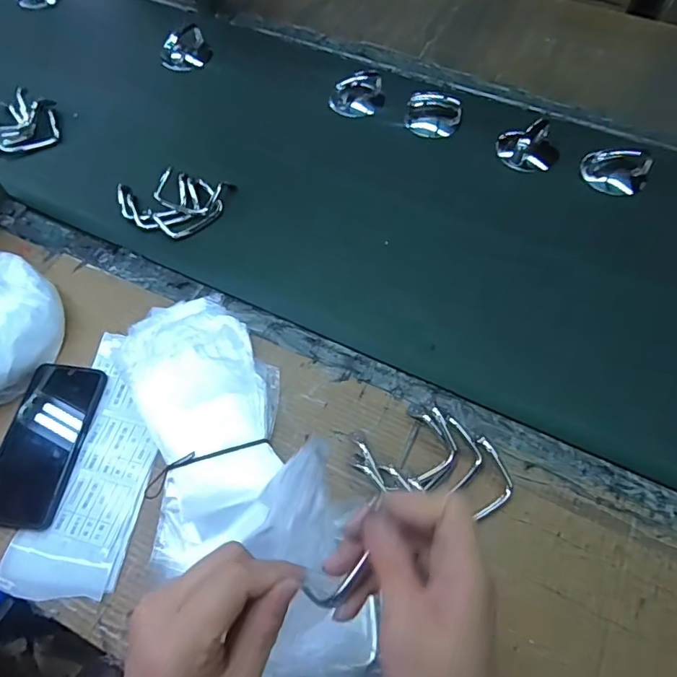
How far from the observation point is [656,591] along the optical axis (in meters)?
0.43

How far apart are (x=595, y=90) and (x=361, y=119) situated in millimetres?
382

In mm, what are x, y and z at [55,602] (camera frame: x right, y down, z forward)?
(-251, 233, 433)

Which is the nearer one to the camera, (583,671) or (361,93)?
(583,671)

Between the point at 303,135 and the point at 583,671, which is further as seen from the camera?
the point at 303,135

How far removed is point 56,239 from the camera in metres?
0.65

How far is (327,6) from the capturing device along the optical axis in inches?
35.43

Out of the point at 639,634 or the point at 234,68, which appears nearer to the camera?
the point at 639,634

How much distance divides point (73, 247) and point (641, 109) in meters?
0.86

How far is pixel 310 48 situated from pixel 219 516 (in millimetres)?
782

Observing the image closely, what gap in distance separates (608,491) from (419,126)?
57.3 centimetres

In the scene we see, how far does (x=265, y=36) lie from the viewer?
864 mm

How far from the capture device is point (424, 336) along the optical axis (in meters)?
0.71

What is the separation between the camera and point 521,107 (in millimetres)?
763

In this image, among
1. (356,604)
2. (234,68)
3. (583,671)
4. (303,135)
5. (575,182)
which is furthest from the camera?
(234,68)

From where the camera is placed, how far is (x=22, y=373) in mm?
520

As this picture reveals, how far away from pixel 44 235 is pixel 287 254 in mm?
323

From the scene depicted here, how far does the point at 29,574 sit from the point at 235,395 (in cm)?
24.0

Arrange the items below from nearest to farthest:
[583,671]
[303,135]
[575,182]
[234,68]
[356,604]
[356,604], [583,671], [575,182], [303,135], [234,68]

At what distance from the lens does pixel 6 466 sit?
486 mm

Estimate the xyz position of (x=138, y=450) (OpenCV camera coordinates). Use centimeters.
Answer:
(-20.4, 11.4, 49.9)

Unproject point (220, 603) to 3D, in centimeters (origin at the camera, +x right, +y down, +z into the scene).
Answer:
(-5.6, 12.6, 23.3)

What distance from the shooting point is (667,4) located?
1854 mm
